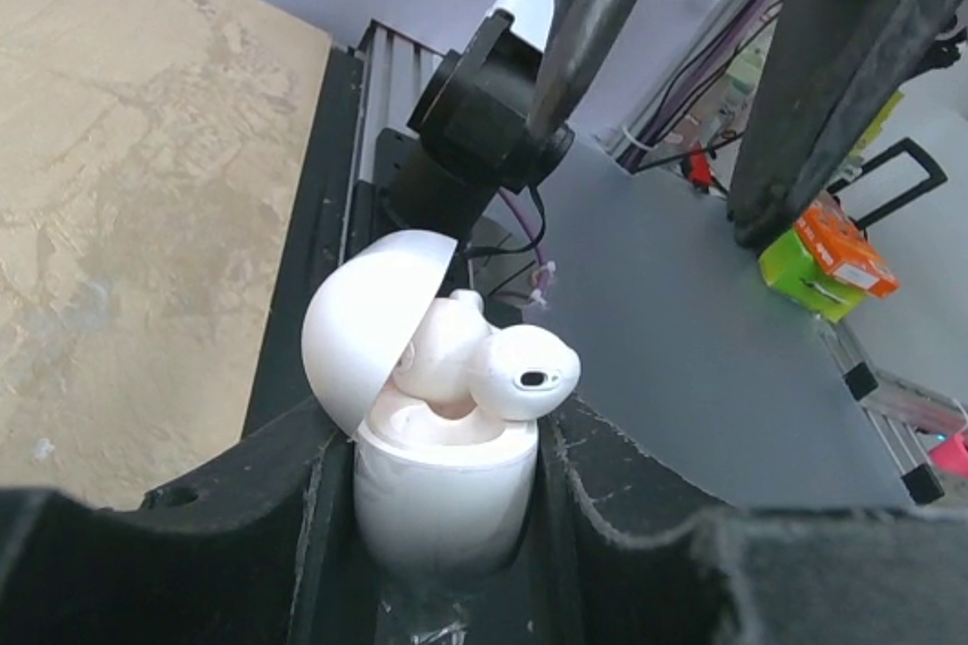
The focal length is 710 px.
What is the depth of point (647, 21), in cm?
70.9
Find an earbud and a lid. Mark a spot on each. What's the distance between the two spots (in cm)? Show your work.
Earbud: pixel (525, 370), depth ≈ 9.2 cm
Lid: pixel (366, 311), depth ≈ 9.0 cm
Gap in the image plane ≈ 2.2 cm
Depth gap = 9.2 − 9.0 = 0.2 cm
Total distance = √(gap in the image plane² + depth gap²) = √(2.2² + 0.2²) = 2.2 cm
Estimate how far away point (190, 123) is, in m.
0.448
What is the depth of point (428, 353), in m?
0.092
